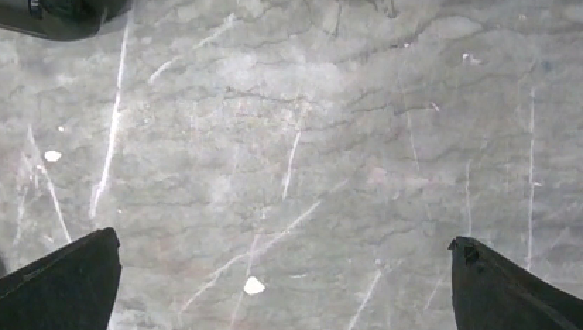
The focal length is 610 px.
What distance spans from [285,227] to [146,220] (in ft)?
0.213

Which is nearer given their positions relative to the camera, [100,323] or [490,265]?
[490,265]

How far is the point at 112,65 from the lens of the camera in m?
0.246

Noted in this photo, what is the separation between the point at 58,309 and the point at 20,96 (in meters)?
0.173

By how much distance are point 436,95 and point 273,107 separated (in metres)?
0.062

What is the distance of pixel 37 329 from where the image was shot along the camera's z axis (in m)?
0.108

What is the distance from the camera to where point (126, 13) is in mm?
234

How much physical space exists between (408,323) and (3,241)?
0.199 metres

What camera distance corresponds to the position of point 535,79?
208 mm

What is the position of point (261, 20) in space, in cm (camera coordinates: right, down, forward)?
(-1.1, -5.2, 22.2)

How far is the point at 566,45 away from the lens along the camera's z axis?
200mm

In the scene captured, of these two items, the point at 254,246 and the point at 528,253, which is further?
the point at 254,246

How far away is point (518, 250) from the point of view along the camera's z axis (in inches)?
9.34

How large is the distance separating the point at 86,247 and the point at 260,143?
11.9 centimetres

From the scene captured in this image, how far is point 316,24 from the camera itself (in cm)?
21.8

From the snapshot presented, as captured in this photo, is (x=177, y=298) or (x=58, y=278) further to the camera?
(x=177, y=298)

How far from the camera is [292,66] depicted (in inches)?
8.94

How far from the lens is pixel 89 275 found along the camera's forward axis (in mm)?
132

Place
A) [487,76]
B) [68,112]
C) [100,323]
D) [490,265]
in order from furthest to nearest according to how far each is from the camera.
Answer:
[68,112] → [487,76] → [100,323] → [490,265]

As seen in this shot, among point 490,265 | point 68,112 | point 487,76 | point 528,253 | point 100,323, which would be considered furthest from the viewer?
point 68,112

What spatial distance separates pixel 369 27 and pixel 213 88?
6.5 cm

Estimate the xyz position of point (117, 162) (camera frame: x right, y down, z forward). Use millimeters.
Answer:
(-75, -1, 266)

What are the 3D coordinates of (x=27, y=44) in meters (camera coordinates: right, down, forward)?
(-0.108, -0.049, 0.251)
